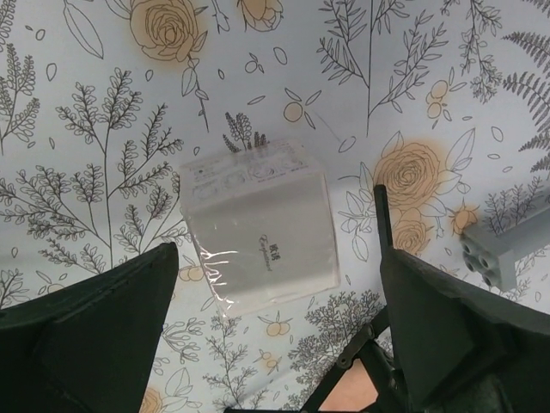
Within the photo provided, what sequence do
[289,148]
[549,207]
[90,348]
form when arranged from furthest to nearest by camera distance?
1. [549,207]
2. [289,148]
3. [90,348]

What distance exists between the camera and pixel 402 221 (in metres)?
0.22

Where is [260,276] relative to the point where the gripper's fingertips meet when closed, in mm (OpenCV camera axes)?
(-6, 8, 0)

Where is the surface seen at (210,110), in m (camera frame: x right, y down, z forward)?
(-0.029, -0.043, 0.167)

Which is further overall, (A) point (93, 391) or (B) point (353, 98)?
(B) point (353, 98)

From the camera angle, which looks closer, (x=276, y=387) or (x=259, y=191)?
(x=259, y=191)

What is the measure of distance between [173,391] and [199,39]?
8.14 inches

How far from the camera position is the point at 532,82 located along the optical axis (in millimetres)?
196

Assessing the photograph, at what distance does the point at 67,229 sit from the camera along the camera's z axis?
17.6 cm

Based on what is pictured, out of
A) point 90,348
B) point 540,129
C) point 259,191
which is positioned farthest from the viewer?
point 540,129

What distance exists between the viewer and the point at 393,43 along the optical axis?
172 millimetres

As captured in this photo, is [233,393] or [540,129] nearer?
[540,129]

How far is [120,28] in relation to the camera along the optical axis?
14.6cm

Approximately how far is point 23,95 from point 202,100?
70mm

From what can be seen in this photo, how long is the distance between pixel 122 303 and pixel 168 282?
1.62 inches

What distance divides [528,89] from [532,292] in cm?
16.0

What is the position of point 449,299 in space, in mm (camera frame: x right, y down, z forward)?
(42, 23, 88)

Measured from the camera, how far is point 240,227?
0.450ft

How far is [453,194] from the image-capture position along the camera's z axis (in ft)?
0.71

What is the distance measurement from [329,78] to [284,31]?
0.098 feet

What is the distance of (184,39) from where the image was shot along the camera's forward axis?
15.3 centimetres

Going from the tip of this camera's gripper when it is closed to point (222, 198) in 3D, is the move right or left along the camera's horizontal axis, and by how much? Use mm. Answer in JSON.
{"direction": "left", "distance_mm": 20}

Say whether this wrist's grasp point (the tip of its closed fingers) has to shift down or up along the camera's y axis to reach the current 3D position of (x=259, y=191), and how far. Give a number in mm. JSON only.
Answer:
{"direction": "up", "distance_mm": 26}

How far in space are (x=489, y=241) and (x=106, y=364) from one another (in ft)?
0.69

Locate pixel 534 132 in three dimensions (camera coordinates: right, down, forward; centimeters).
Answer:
(15.1, -4.3, 21.0)

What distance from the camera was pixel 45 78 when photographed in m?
0.15

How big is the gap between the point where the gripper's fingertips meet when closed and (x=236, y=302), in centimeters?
2.6
